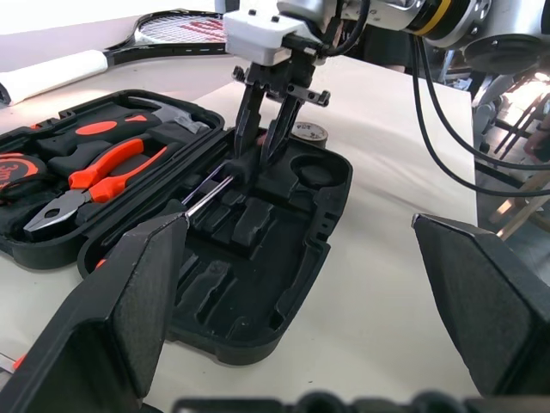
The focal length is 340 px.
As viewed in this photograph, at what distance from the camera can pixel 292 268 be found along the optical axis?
0.24 metres

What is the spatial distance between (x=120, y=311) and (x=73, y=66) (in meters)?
0.47

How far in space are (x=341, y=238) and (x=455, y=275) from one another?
206 mm

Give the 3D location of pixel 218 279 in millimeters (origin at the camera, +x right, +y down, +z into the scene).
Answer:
(-35, 44, 213)

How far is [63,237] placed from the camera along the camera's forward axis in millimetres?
209

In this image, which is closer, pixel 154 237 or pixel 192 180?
pixel 154 237

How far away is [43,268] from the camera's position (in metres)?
0.21

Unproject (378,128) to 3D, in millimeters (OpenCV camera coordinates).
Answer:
(141, -109, 459)

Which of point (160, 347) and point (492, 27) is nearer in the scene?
point (160, 347)

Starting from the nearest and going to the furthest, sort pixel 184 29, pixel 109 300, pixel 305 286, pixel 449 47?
1. pixel 109 300
2. pixel 305 286
3. pixel 449 47
4. pixel 184 29

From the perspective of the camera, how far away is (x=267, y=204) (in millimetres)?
278

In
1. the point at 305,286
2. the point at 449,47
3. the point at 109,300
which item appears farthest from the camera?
the point at 449,47

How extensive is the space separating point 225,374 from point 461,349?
141 mm

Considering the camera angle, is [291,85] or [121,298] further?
[291,85]

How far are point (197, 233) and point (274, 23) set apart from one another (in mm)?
152

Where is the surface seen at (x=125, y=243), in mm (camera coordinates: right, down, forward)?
(-32, 8, 74)

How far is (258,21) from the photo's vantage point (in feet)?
0.72

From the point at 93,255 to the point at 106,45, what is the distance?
1.515ft

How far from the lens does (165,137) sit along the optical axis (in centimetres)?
30.9

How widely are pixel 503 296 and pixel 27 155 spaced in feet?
1.09

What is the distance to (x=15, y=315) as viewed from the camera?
0.615 ft

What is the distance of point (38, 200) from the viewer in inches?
9.37

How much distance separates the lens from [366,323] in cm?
22.4
